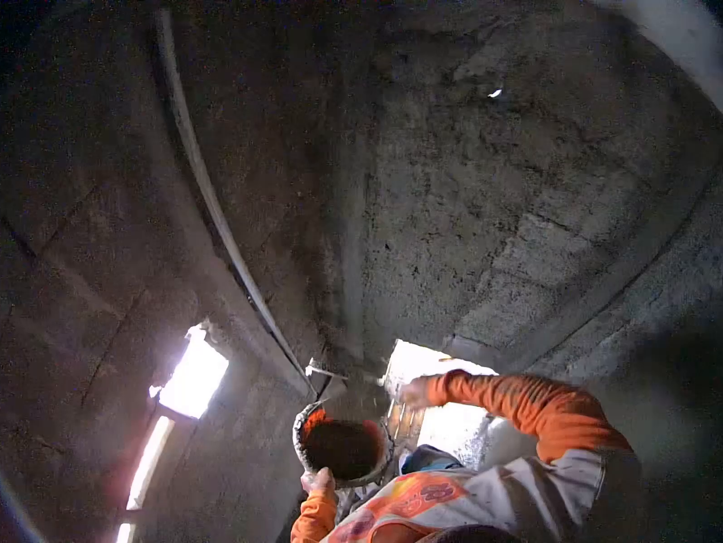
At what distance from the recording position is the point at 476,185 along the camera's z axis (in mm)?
514

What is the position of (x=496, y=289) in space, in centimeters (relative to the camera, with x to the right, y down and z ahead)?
(38.6, 5.1, 73.2)

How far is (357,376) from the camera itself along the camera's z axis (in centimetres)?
155.0

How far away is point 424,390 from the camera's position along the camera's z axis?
491 mm

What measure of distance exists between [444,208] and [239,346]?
66.1cm

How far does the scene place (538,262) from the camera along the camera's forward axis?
0.59 m

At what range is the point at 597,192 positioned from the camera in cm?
40.0

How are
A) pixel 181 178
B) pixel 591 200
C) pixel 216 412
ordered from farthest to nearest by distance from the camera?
pixel 216 412
pixel 591 200
pixel 181 178

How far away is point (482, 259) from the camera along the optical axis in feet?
2.19

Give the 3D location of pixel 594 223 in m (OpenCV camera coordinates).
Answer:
(0.509, -0.111, 0.445)

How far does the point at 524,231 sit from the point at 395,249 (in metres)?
0.35

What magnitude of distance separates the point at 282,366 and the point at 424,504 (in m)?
0.95

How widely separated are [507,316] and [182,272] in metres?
0.89

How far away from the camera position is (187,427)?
542mm

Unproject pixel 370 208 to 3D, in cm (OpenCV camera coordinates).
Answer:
(2.3, -15.9, 68.5)

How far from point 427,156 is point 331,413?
1689mm

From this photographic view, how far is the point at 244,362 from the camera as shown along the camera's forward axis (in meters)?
0.78

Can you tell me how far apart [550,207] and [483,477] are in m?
0.52

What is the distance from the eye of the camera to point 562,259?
55.4 centimetres

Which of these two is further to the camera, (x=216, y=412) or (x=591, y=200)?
(x=216, y=412)

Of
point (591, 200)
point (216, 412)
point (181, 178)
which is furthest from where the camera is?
point (216, 412)
